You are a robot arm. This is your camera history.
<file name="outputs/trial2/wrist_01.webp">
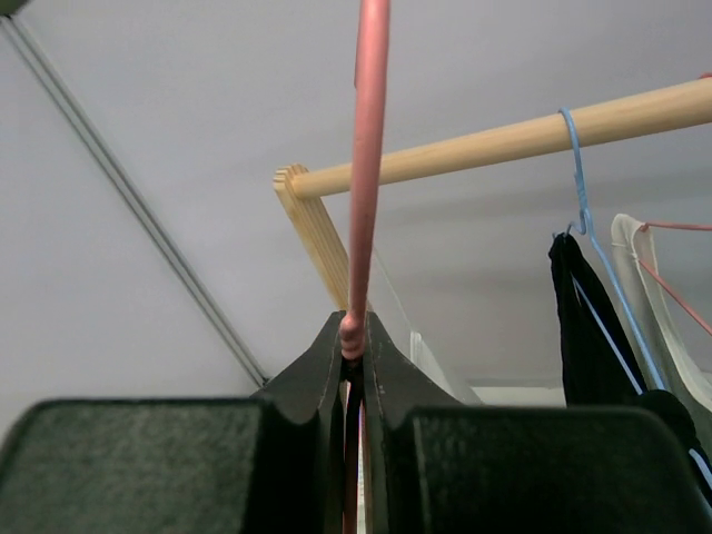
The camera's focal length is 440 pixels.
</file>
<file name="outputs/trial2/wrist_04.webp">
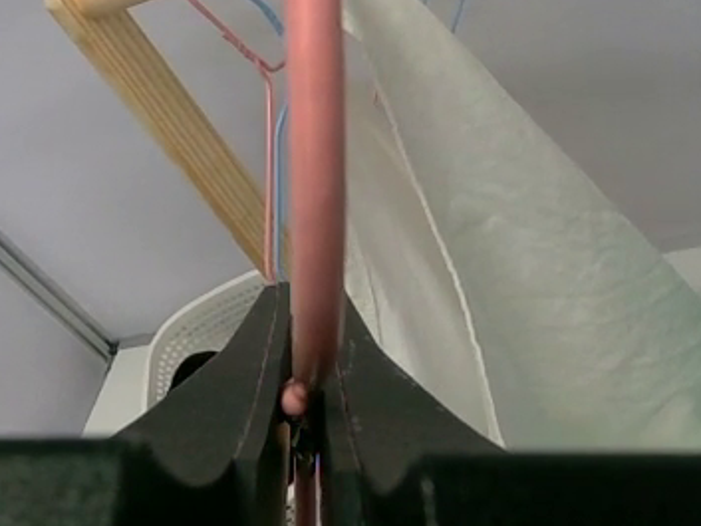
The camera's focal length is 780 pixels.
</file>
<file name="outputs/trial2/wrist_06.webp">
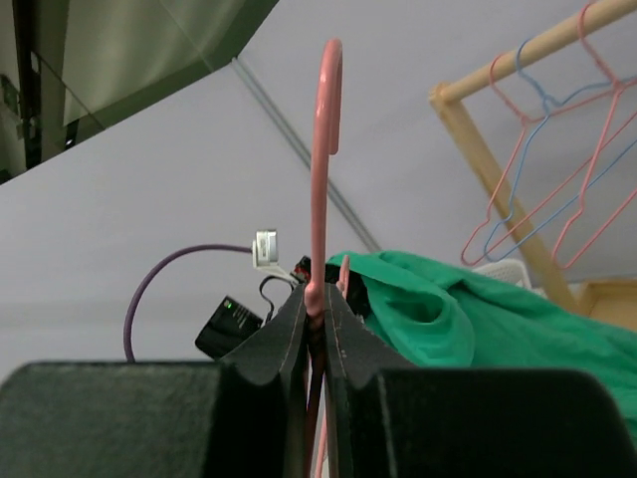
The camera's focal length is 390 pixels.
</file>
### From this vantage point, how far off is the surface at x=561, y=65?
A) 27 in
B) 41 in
A

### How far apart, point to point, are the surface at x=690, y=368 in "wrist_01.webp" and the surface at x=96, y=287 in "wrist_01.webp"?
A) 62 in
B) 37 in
B

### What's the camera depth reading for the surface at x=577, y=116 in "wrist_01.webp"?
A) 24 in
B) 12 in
B

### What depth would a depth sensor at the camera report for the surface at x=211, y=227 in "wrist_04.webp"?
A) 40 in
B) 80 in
A

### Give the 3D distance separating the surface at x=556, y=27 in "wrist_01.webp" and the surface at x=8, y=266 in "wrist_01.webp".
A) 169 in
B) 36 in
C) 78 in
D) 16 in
B

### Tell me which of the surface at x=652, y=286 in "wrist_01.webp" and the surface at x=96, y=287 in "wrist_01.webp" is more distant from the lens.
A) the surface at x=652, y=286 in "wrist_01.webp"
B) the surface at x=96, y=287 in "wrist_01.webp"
B

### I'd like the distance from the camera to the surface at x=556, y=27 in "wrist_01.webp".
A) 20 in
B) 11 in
A

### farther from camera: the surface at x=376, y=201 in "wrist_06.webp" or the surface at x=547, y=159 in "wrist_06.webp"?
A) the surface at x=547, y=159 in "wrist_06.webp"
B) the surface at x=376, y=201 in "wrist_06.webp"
B

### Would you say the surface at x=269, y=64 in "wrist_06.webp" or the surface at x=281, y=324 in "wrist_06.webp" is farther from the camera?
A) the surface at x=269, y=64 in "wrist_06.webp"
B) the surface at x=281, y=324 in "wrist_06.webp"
A

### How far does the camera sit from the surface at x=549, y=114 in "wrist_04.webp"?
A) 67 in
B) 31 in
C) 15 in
B

